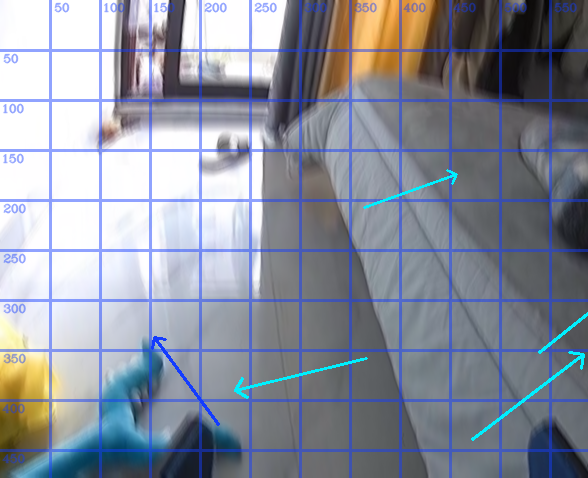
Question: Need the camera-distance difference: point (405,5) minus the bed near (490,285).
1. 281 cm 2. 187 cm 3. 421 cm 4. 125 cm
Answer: 4. 125 cm

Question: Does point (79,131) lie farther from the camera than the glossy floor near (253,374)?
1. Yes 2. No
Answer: 1. Yes

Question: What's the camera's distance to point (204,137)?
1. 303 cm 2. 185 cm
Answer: 2. 185 cm

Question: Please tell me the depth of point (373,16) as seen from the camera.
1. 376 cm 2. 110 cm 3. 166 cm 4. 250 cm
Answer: 3. 166 cm

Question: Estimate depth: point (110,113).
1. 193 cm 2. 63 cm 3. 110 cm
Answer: 1. 193 cm

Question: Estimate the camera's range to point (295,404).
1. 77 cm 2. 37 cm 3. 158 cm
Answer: 1. 77 cm

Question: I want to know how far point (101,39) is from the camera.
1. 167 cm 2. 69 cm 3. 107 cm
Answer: 1. 167 cm

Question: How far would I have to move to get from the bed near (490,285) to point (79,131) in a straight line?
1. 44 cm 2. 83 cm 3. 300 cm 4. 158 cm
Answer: 4. 158 cm

